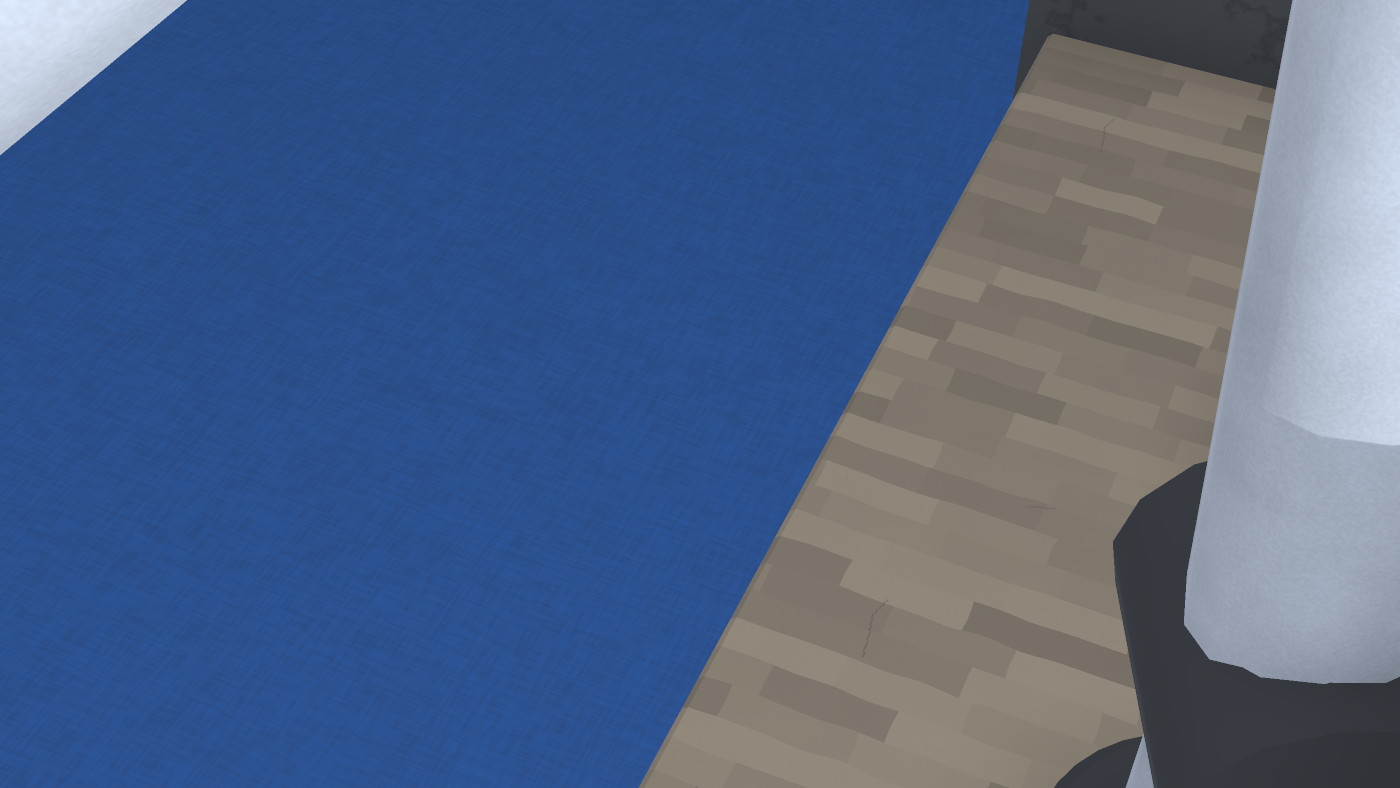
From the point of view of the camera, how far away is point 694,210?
6.902 feet

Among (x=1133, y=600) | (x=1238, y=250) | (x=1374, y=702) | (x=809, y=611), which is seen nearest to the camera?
(x=1374, y=702)

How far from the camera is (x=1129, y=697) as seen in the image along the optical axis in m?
0.511

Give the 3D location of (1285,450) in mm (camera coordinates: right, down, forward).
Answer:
(98, 9, 304)

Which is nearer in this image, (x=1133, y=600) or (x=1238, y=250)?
(x=1133, y=600)

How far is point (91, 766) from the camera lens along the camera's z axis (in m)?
1.563

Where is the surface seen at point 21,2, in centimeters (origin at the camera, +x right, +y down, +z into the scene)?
(-5.5, -3.2, 14.6)

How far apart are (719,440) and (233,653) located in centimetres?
52.1

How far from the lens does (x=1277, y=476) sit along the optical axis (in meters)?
0.309

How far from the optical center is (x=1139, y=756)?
410 millimetres

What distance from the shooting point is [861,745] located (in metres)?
0.498

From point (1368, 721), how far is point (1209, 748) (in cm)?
2.9

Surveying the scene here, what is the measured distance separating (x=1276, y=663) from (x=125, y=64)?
85.59 inches

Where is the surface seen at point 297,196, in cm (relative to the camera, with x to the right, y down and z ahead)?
(-46.9, -23.0, 211.1)

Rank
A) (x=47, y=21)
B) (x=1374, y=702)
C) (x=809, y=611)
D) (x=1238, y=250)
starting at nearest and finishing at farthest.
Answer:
1. (x=47, y=21)
2. (x=1374, y=702)
3. (x=809, y=611)
4. (x=1238, y=250)

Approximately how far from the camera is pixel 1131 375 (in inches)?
23.71

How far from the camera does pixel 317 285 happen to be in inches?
78.86

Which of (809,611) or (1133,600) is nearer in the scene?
(1133,600)

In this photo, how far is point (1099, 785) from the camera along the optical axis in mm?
450

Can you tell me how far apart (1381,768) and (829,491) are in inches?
9.70

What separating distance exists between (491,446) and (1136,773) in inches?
57.45
